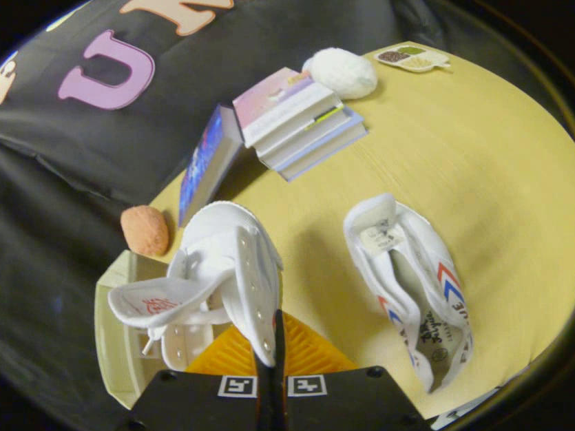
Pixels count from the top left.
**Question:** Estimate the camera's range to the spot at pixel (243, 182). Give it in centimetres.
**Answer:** 44.1

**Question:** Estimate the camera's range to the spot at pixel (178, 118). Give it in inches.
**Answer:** 22.7

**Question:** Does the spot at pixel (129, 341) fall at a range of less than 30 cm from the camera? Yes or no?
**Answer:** yes

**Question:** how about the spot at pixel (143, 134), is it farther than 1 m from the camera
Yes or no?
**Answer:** no

